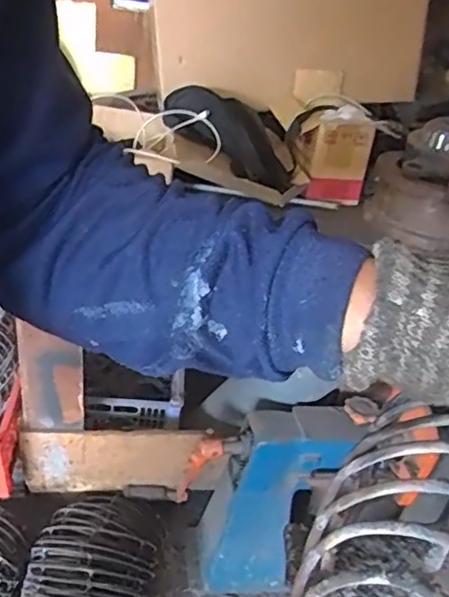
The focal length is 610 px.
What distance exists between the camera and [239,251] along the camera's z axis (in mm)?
278

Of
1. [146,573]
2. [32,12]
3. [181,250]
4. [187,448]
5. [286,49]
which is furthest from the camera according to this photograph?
[286,49]

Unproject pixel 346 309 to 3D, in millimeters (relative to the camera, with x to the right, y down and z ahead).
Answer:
(51, 5, 259)

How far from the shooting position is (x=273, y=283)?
269 mm

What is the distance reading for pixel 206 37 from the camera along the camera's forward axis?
1645 millimetres

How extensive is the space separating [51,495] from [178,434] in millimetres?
336

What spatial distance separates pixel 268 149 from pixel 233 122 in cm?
8.0

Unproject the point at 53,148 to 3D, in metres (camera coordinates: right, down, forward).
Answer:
(-0.079, -0.069, 0.283)

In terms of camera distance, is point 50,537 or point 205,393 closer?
point 50,537

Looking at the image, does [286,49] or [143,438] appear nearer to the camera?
[143,438]

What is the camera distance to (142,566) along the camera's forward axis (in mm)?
1151

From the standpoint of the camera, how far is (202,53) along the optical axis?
166.8 centimetres

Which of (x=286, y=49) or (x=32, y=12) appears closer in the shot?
(x=32, y=12)

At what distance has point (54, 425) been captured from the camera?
1.25m

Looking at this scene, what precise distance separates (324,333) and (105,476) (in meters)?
1.16

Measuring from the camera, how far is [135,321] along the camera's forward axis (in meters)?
0.30

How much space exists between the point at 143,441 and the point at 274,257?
1.06 metres

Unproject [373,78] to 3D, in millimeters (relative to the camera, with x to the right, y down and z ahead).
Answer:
(322, -475, 1390)

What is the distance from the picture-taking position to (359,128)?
3.655 feet

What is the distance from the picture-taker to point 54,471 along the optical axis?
1291 millimetres

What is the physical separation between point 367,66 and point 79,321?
126.5 cm

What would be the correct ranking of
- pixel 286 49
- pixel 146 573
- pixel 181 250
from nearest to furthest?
pixel 181 250 → pixel 146 573 → pixel 286 49
